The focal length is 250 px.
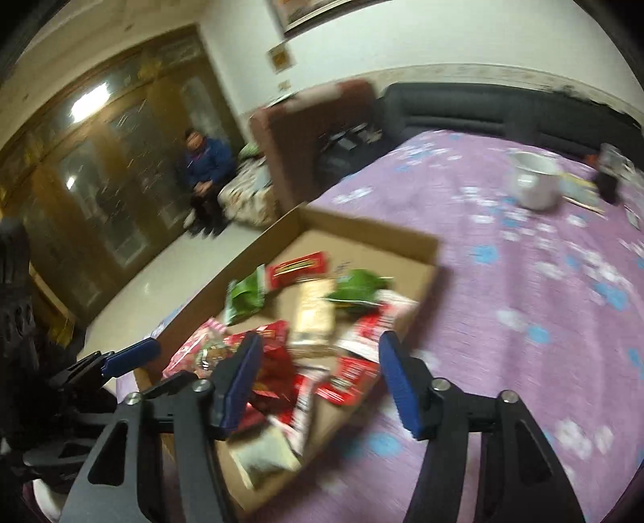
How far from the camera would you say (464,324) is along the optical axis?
0.604ft

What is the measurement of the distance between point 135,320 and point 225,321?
83.52 inches

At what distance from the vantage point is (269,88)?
2.093m

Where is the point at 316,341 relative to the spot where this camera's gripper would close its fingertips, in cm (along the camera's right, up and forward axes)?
(-0.5, -2.3, 7.5)

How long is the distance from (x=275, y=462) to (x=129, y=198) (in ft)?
9.891

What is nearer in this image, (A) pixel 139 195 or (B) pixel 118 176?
(B) pixel 118 176

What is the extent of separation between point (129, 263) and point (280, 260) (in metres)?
2.921

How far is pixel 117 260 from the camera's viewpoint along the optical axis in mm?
2125

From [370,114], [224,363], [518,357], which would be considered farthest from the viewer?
[370,114]

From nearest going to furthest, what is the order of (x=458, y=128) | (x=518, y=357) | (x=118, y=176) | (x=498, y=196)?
1. (x=518, y=357)
2. (x=498, y=196)
3. (x=458, y=128)
4. (x=118, y=176)

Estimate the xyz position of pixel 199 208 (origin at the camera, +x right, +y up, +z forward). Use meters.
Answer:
(-1.254, 0.642, 2.256)

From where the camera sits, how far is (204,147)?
190.2 cm

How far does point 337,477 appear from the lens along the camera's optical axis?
12.8cm

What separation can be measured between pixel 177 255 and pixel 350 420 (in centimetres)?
260.2

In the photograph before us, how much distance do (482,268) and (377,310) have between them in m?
0.124

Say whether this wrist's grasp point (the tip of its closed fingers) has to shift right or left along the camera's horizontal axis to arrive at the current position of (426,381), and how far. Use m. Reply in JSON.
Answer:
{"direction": "right", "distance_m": 0.037}

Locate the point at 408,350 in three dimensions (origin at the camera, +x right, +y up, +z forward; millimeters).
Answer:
(71, -65, 187)

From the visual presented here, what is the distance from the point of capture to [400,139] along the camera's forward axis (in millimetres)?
1284

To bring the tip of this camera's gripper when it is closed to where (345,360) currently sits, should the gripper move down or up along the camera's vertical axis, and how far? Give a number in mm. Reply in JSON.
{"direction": "down", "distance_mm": 33}

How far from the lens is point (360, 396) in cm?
14.6

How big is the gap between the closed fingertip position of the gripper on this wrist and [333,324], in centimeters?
9.0

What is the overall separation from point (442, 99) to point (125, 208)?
120.83 inches

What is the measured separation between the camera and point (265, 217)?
1663 millimetres

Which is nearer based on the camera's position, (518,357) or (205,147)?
(518,357)

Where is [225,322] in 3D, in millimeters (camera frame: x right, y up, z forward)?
(-107, -57, 257)

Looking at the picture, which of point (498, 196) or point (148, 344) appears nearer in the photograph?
point (148, 344)

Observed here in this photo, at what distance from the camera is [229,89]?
95.53 inches
